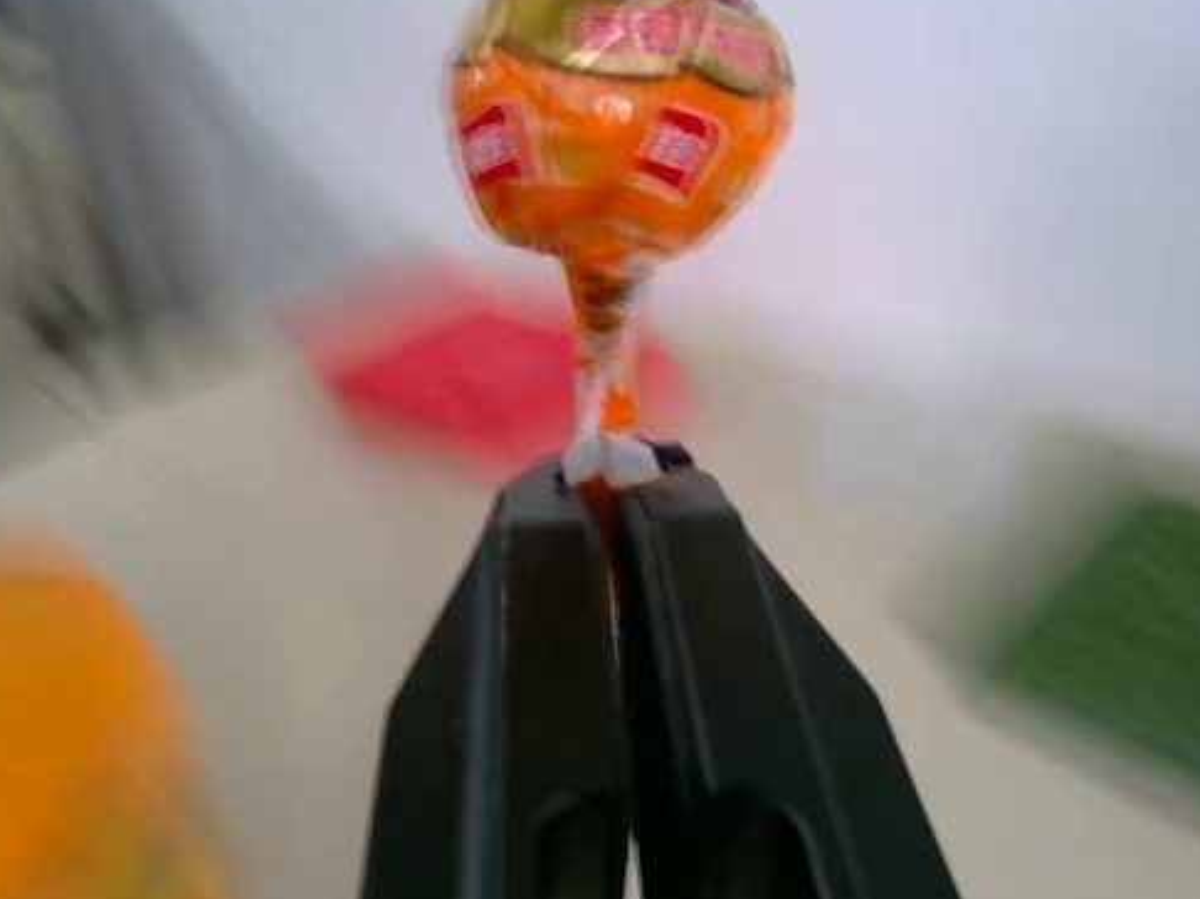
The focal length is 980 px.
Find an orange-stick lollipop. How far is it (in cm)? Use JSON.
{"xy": [620, 85], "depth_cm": 9.6}
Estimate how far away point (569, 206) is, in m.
0.100
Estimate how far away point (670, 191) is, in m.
0.099
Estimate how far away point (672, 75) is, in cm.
9.7
